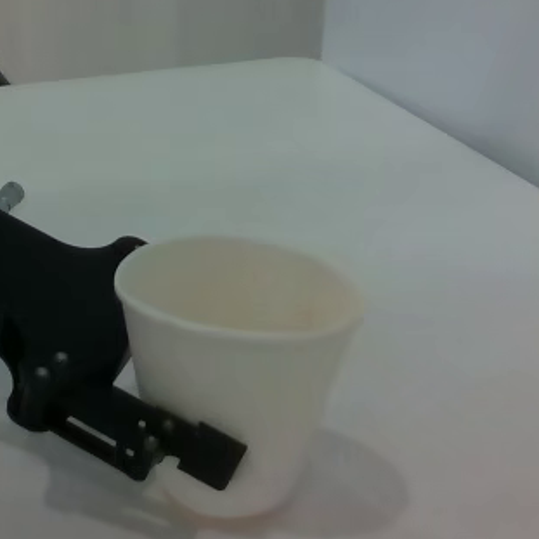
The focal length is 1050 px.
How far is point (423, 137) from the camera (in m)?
0.664
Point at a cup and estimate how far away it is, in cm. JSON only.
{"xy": [240, 338], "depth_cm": 30.6}
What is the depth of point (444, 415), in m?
0.410
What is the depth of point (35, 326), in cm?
33.1
